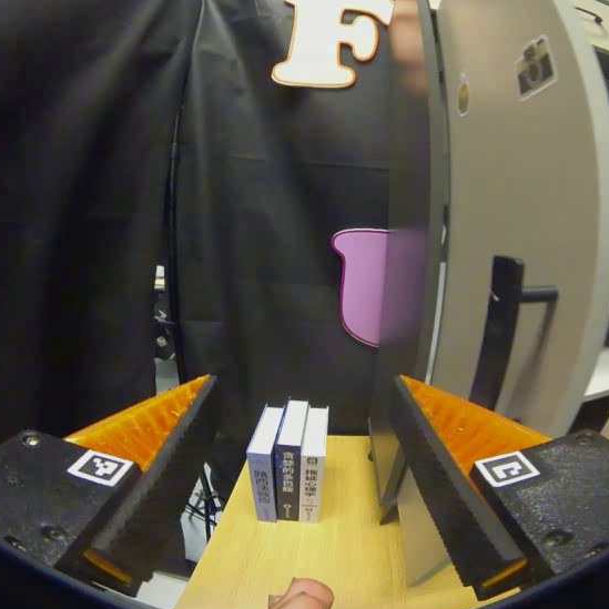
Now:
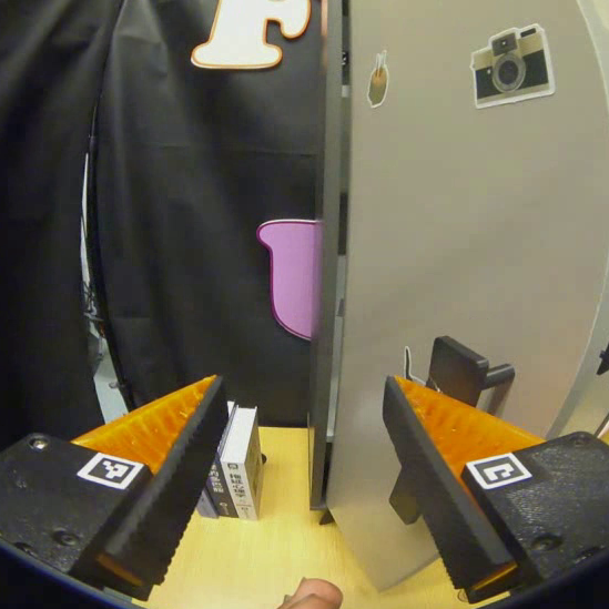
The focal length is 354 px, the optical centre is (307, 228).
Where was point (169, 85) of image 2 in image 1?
[246, 100]
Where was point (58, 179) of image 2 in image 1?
[141, 181]
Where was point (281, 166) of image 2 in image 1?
[356, 179]
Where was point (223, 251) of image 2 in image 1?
[294, 259]
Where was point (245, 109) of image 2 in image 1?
[320, 125]
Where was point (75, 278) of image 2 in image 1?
[149, 282]
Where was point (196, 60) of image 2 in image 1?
[276, 77]
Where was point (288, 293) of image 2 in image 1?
[358, 300]
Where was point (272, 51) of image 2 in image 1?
[346, 72]
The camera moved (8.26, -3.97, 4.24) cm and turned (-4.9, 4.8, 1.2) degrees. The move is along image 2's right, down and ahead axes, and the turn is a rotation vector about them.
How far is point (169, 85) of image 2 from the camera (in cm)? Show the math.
Same point in image 1: (246, 100)
Lens distortion: too large to triangulate
Estimated depth ≈ 59.3 cm
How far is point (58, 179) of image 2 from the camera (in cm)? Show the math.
Same point in image 1: (141, 181)
Lens distortion: too large to triangulate
Estimated depth ≈ 48.5 cm
